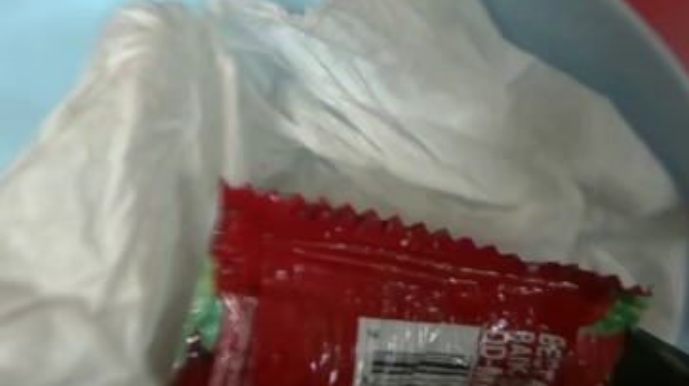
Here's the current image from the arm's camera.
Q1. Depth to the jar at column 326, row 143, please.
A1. I can't find the jar in this picture.

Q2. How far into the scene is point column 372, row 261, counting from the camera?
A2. Point column 372, row 261 is at a depth of 7.0 cm.

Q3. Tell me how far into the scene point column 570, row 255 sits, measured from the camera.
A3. Relative to the camera, point column 570, row 255 sits at a depth of 9.0 cm.

